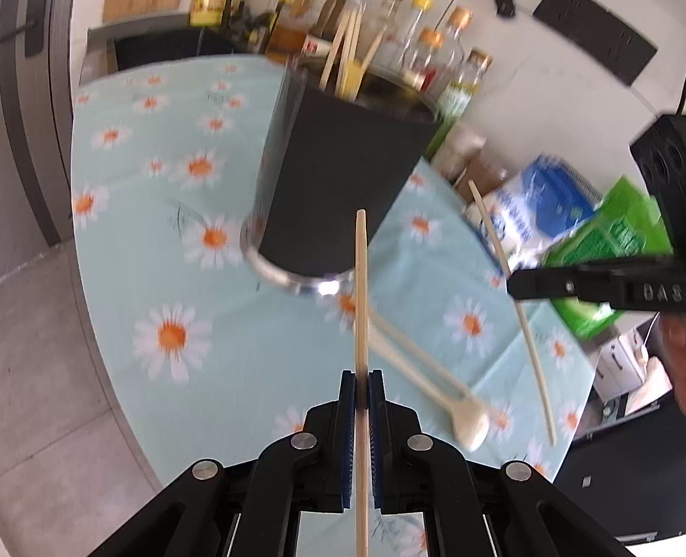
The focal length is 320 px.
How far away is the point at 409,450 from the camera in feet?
0.241

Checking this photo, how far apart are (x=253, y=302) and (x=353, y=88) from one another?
18.1cm

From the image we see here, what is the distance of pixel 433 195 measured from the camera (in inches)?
16.82

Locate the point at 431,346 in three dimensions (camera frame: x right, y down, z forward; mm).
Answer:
(80, 62, 276)

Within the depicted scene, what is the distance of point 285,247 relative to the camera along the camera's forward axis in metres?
0.236

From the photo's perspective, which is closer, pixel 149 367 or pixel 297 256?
pixel 149 367

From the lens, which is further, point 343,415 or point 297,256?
point 297,256

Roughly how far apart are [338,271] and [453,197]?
264 mm

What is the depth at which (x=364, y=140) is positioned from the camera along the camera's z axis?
6.30 inches

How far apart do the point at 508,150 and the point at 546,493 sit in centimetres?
49.2

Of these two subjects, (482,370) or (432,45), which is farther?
(432,45)

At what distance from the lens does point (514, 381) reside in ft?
0.934

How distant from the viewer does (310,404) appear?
213 millimetres

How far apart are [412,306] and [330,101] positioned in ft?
0.673

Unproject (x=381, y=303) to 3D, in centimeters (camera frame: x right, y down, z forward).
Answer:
(3.5, 2.3, 28.7)

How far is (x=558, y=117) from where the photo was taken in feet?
1.094

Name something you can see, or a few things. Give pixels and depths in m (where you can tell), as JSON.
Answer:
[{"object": "salt bag", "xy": [542, 204], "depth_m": 0.359}, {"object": "pale chopstick", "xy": [536, 360]}, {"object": "tan wooden chopstick", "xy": [360, 317], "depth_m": 0.135}, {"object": "black utensil holder", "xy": [347, 179], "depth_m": 0.181}, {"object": "green package", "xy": [613, 246], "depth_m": 0.303}, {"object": "daisy-print tablecloth", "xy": [157, 246], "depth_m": 0.243}]

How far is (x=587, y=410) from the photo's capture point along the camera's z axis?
1410 millimetres
